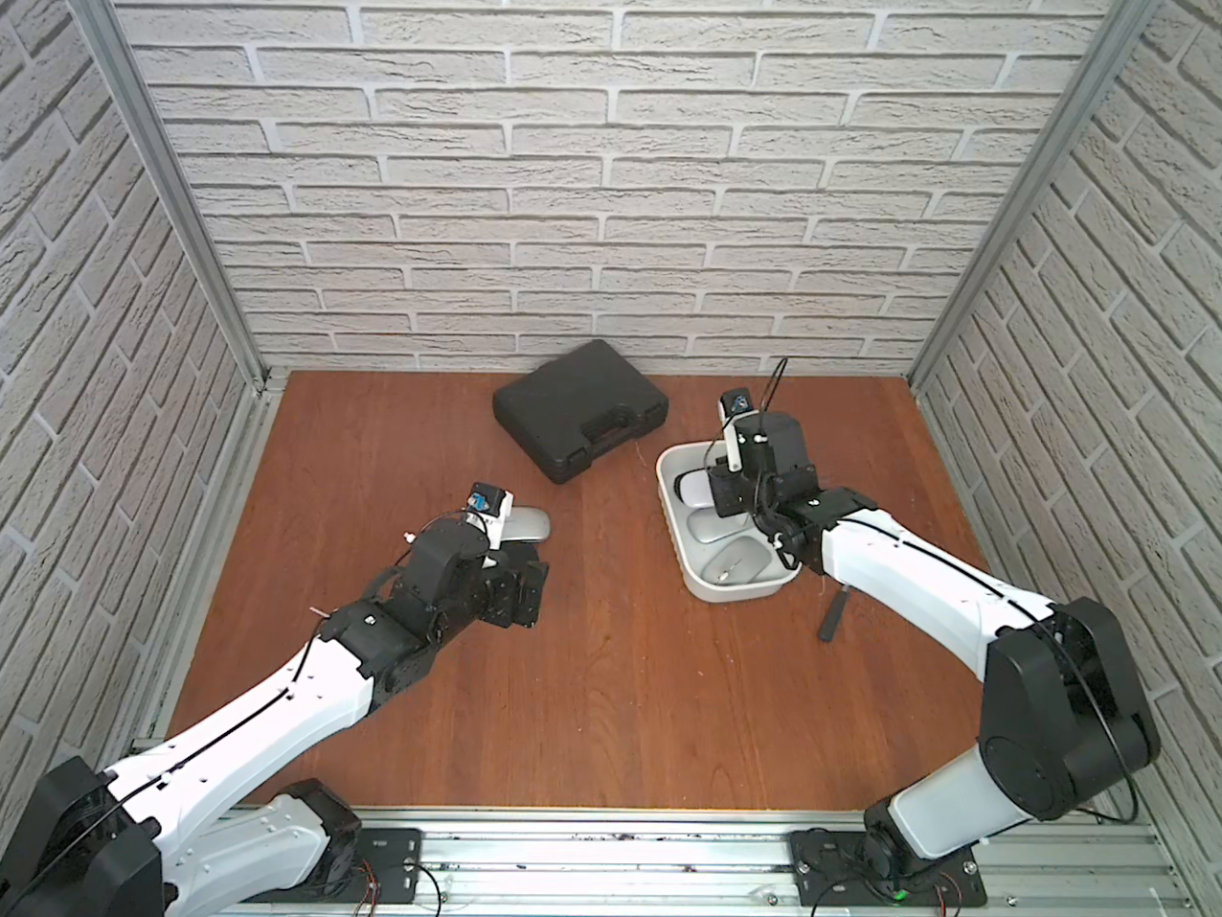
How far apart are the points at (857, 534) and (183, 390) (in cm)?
93.7
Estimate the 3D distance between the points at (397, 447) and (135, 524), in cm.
38.1
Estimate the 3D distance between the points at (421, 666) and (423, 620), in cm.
3.8
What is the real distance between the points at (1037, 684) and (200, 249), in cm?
112.1
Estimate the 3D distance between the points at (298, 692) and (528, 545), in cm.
50.9
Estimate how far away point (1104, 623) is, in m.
0.466
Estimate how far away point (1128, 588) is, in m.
0.810
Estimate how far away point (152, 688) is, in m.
0.926
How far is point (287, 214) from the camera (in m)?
1.028
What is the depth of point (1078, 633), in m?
0.486
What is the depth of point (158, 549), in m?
0.979
